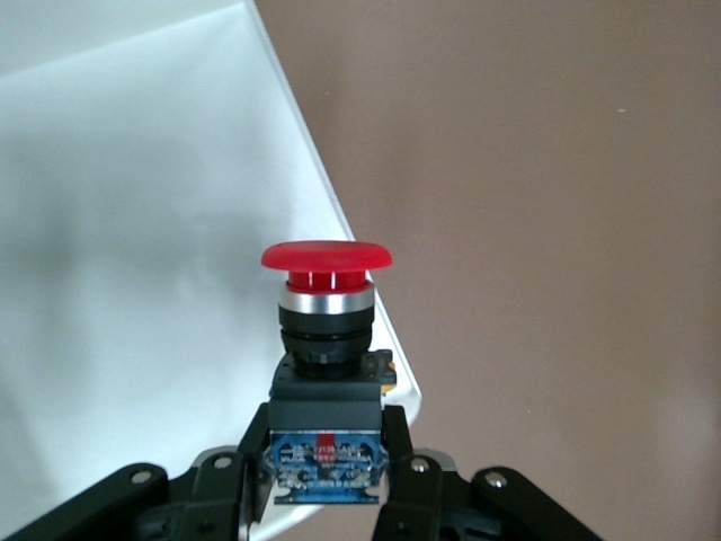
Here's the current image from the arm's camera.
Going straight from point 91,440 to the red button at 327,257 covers 21.7 cm.
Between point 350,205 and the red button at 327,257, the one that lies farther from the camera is point 350,205.
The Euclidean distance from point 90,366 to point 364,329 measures 20.2 cm.
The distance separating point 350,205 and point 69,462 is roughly 27.9 cm.
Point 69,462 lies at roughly 25.4 cm from the camera.
